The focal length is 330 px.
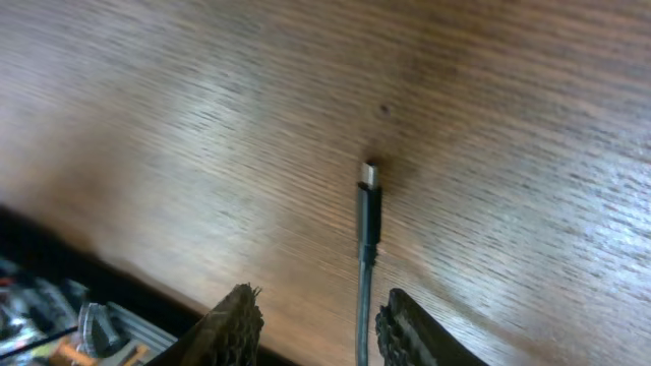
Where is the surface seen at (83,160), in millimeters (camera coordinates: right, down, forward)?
(-129, -12, 177)

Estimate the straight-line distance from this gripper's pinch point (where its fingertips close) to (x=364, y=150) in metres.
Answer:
0.047

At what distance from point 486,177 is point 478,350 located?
85mm

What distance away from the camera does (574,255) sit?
0.095 metres

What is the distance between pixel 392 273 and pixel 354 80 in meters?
0.078

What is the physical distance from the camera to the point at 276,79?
3.99 inches

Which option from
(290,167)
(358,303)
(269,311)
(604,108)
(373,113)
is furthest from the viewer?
(269,311)

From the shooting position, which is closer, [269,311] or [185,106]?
[185,106]

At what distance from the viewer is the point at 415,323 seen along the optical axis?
0.070m

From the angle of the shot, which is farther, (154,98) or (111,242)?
(111,242)

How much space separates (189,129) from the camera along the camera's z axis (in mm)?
129

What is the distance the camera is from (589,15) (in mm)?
64

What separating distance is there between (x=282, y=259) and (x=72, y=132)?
125 mm

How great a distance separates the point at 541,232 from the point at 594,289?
0.084ft

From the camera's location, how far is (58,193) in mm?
216

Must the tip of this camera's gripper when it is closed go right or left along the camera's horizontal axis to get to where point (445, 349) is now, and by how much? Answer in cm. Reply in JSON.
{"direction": "right", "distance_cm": 2.3}

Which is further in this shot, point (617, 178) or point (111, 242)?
point (111, 242)

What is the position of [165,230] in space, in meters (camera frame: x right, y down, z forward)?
(-0.088, 0.027, 0.185)

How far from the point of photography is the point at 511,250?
0.102 m

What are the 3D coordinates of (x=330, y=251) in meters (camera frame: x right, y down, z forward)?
(0.003, 0.029, 0.138)

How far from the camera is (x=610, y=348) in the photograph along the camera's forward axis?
4.26 inches

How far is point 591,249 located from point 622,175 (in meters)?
0.025

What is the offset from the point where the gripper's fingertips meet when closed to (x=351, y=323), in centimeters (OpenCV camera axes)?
(1.4, 3.5, 6.8)

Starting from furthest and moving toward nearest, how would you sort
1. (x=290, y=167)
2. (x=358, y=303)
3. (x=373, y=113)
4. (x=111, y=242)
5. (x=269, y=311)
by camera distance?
(x=111, y=242), (x=269, y=311), (x=358, y=303), (x=290, y=167), (x=373, y=113)

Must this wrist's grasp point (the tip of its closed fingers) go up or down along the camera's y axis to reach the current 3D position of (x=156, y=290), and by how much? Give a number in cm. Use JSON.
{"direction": "down", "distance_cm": 4.6}

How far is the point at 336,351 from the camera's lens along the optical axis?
0.186m
